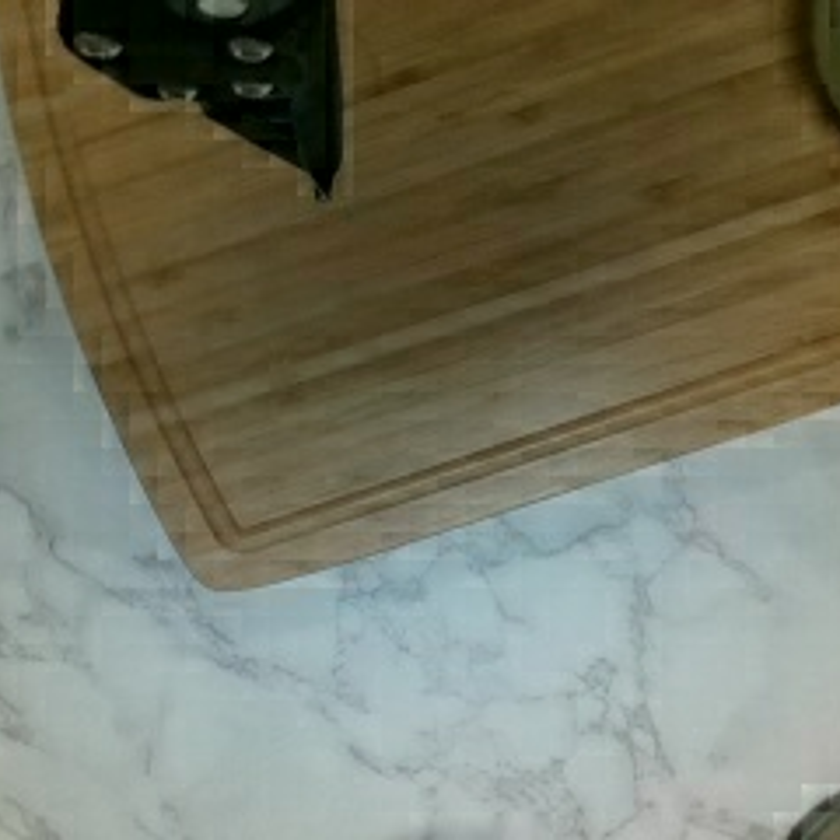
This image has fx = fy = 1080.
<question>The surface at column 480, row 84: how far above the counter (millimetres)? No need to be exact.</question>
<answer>16 millimetres</answer>
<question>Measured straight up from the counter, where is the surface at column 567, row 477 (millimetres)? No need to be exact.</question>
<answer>15 millimetres</answer>
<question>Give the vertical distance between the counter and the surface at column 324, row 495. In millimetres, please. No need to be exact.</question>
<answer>16 millimetres</answer>
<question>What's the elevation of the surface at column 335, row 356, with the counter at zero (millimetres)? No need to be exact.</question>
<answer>16 millimetres</answer>
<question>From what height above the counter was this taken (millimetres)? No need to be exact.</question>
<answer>418 millimetres</answer>
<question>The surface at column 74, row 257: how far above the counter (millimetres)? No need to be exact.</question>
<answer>17 millimetres</answer>
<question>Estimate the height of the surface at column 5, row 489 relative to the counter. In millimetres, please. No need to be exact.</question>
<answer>0 millimetres</answer>
